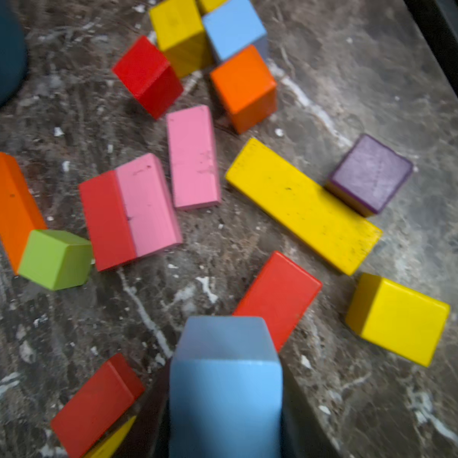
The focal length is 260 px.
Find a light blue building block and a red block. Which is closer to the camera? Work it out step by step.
Light blue building block: pixel (226, 385), depth ≈ 6.7 cm
Red block: pixel (283, 291), depth ≈ 13.3 cm
Comparison: 6.7 < 13.3
Answer: light blue building block
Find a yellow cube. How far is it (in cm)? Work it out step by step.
Position in the image: (394, 317)
Edges: (384, 348), (408, 288)
Apparent size = √((408 - 384)² + (348 - 288)²) = 65 px
Real size ≈ 2.9 cm
Distance from the camera = focal length × real size / apparent size = 260 × 2.9 / 65 = 11.6 cm
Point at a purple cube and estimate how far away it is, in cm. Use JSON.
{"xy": [371, 172], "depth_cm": 12.9}
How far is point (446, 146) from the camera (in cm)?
14.9
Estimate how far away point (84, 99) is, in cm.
20.5
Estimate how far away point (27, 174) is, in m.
0.211
